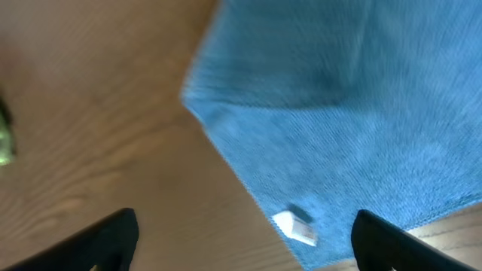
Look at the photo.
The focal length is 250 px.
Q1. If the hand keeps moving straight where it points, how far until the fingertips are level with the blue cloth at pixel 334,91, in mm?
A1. 90 millimeters.

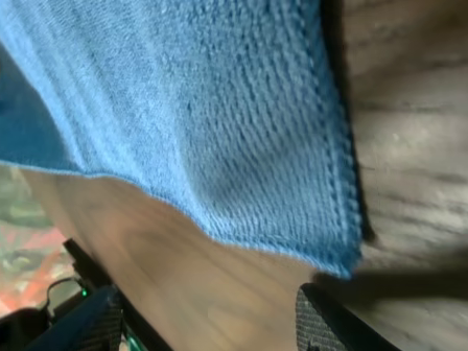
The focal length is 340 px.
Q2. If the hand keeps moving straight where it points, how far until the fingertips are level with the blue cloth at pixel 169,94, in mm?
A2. 23 millimeters.

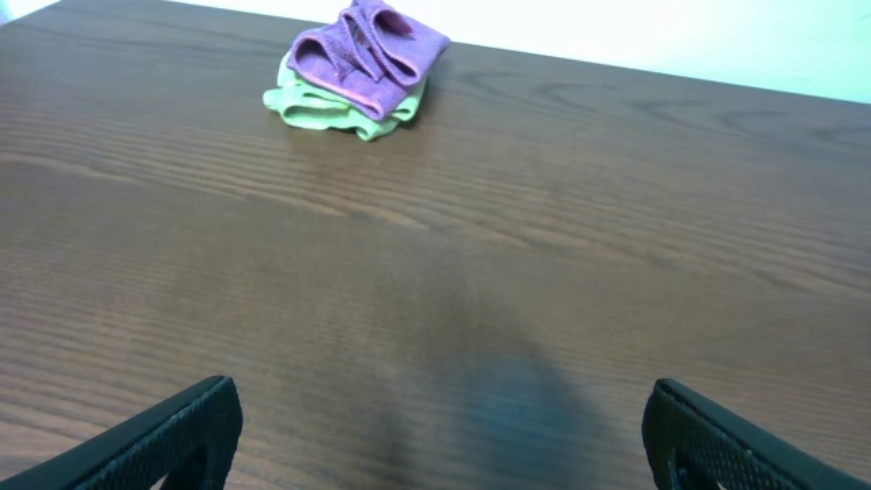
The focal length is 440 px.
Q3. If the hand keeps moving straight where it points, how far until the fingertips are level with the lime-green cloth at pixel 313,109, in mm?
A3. 319 millimeters.

